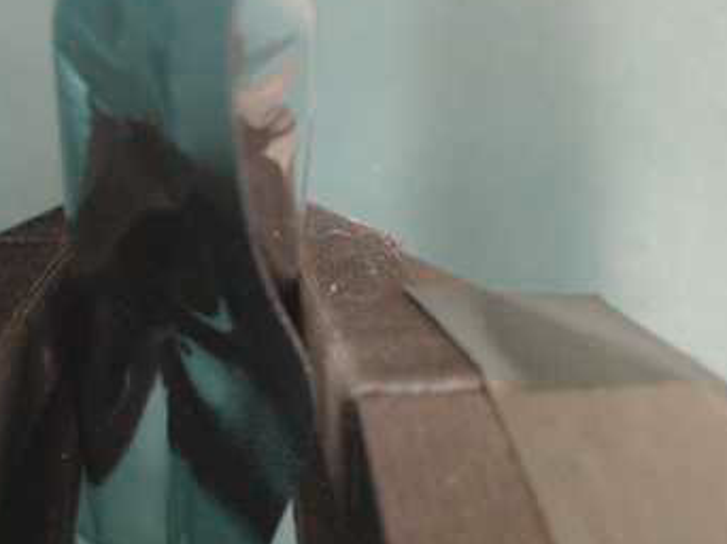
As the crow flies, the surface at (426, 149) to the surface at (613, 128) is 1.0 inches.
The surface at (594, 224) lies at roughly 6.9 inches from the camera.
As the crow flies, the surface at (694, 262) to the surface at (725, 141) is 0.8 inches.
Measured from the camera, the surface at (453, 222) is 6.8 inches away.
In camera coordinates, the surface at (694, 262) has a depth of 6.9 inches.
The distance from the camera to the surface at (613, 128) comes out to 7.3 inches.
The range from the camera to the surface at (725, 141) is 7.3 inches.
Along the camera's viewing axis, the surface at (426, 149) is 7.0 inches out.
